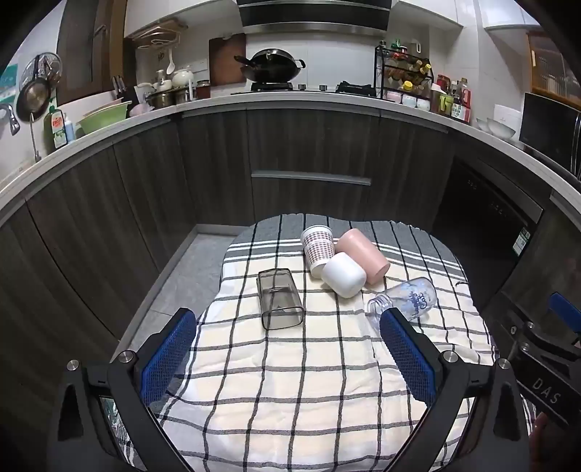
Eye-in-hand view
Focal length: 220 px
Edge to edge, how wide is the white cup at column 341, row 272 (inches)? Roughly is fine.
3
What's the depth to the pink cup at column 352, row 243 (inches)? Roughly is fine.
17
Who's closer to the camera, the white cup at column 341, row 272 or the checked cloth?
checked cloth
